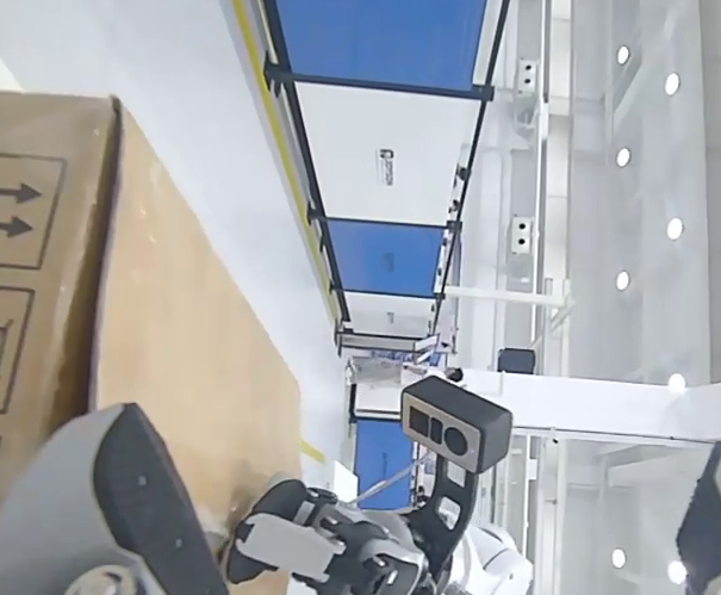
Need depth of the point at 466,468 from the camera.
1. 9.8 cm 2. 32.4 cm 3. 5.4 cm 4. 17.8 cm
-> 2
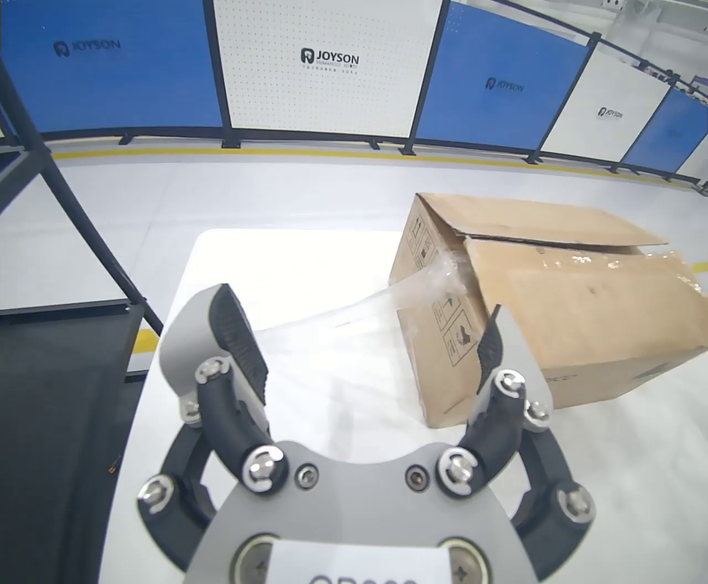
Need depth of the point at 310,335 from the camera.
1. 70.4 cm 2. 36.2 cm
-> 2
